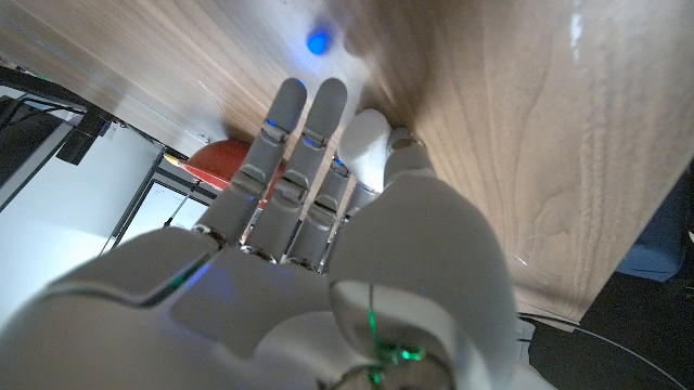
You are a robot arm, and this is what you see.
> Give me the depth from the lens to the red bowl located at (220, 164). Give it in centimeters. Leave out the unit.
26.0
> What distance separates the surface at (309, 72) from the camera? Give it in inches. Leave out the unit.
5.2
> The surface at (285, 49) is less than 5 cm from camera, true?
No
